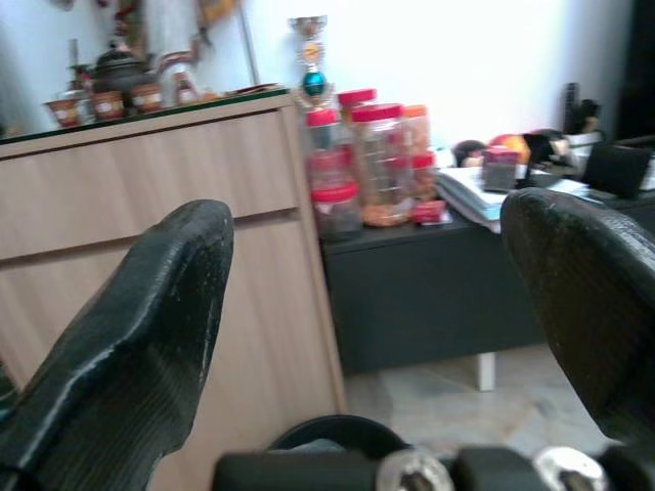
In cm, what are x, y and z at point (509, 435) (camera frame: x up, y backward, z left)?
(-50.8, -105.1, -46.8)

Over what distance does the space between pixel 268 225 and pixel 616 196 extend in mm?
764

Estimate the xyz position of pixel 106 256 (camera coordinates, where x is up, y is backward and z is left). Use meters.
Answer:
(-0.033, -0.697, 0.368)

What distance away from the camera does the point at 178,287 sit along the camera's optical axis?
0.215 feet

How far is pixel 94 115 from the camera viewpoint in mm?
672

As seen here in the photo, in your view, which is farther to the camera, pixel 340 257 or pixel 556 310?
pixel 340 257

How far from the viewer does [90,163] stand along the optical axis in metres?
0.638

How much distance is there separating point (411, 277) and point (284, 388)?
1.173ft

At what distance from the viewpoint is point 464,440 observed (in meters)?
1.055

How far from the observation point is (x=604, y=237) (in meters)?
0.067

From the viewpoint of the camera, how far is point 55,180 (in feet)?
2.116

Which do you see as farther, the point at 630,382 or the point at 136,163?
the point at 136,163

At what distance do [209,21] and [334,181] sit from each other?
55.0 centimetres

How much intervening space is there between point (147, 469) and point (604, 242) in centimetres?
8.3

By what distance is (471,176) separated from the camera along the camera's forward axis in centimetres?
100.9

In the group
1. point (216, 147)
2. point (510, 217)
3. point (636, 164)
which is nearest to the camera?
point (510, 217)

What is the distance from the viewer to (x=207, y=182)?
0.658 meters

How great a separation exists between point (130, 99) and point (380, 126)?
48.2cm

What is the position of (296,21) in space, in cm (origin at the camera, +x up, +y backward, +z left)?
(55.3, -107.1, 7.6)

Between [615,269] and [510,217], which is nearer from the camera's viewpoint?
[615,269]

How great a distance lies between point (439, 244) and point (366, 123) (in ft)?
0.996

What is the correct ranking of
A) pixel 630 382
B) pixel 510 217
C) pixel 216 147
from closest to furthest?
1. pixel 630 382
2. pixel 510 217
3. pixel 216 147

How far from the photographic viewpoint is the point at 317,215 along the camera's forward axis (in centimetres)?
90.1
